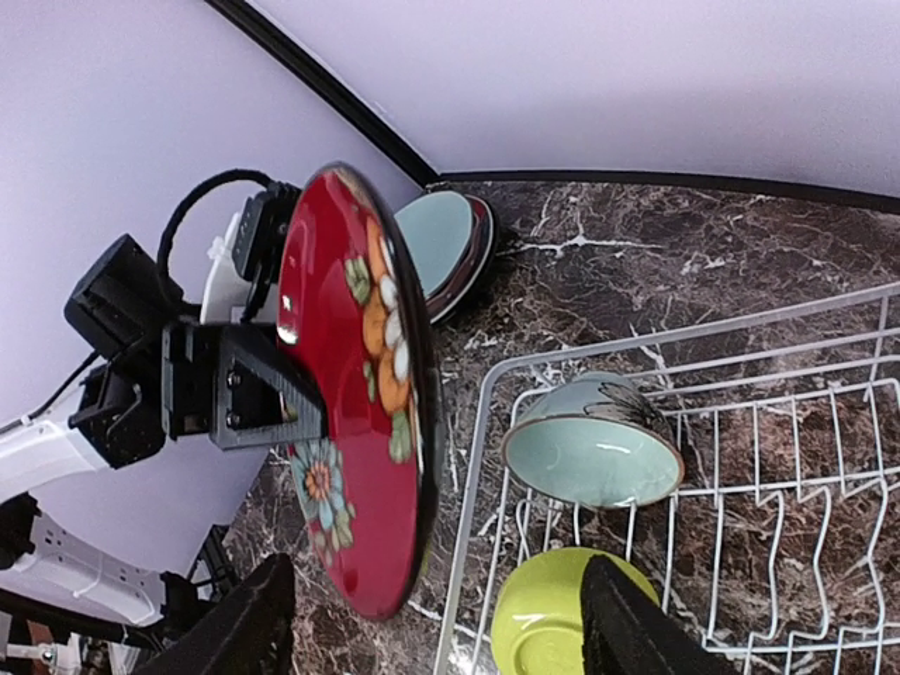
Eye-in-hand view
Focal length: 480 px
[request] Do the fingers need to come up or go down in the wrist cam's view to aim at the dish rack @ (764,558)?
[reply] Down
[request] Do the fingers need to come up or go down in the wrist cam's view to aim at the flower-printed plate @ (355,326)?
[reply] Up
[request] Which way is the dish rack @ (764,558) from the fingertips, left or right, and how far?
[reply] Right by 22.3 cm
